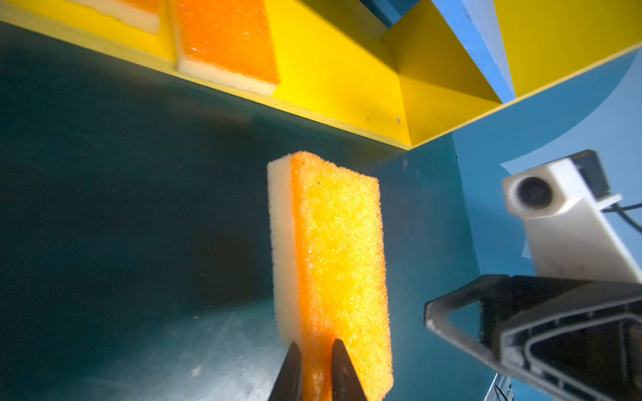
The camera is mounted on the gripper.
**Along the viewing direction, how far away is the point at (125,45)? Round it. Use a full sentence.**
The point at (125,45) has a depth from the camera of 13 cm.

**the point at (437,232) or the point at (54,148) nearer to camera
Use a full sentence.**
Measured from the camera, the closer of the point at (437,232) and the point at (54,148) is the point at (54,148).

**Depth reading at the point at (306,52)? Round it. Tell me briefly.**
The point at (306,52) is at a depth of 23 cm.

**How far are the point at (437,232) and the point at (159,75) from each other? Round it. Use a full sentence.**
Between the point at (437,232) and the point at (159,75), the distance is 43 cm.

